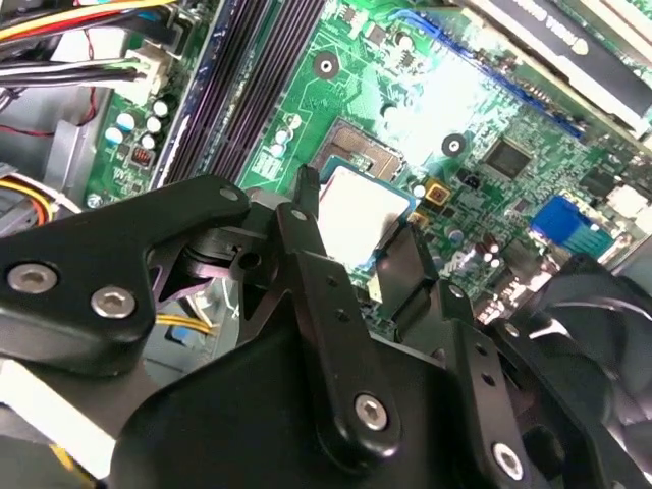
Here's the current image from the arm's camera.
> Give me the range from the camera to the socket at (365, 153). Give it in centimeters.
approx. 20cm
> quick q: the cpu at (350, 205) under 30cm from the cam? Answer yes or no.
yes
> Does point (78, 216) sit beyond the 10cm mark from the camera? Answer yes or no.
no
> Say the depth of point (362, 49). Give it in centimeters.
approx. 18cm
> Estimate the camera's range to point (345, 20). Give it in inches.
approx. 7in
